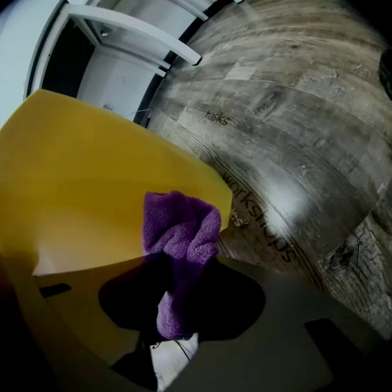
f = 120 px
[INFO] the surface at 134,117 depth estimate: 0.972 m
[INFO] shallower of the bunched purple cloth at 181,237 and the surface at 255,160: the bunched purple cloth at 181,237
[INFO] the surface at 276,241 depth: 0.152 m
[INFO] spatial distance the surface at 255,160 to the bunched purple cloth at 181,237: 0.183 m
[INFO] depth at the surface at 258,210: 0.181 m
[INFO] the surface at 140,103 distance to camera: 0.906 m
